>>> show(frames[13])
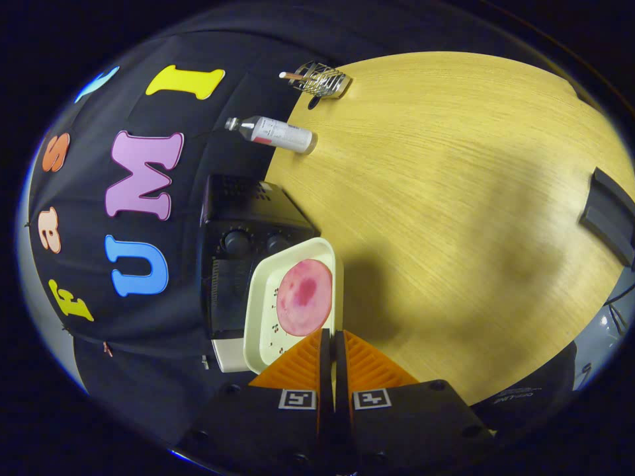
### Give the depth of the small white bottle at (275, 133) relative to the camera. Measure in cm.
37.4 cm.

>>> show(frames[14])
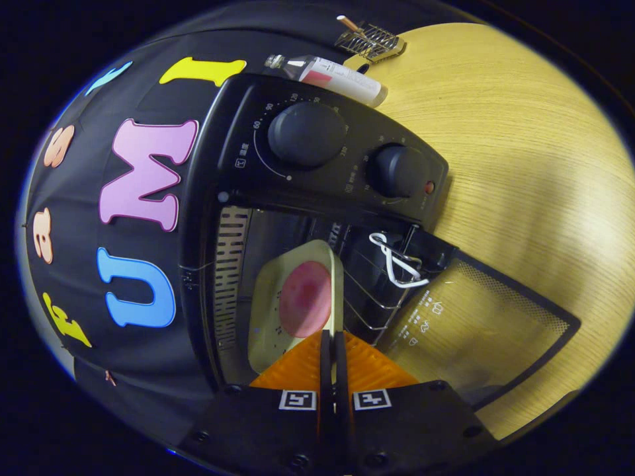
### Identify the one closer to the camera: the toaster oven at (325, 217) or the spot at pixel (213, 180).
It looks like the spot at pixel (213, 180) is nearer.

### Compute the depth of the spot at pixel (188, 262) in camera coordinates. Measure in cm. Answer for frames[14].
9.8 cm or so.

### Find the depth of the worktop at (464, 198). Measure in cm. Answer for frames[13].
Estimated at 18.2 cm.

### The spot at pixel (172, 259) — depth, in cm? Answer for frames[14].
About 56.9 cm from the camera.

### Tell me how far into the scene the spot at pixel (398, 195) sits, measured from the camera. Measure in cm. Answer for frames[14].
The camera is 12.4 cm from the spot at pixel (398, 195).

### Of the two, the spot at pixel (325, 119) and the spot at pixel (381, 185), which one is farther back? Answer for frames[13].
That's the spot at pixel (325, 119).

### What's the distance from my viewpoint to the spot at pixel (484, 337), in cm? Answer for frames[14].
Around 11.4 cm.

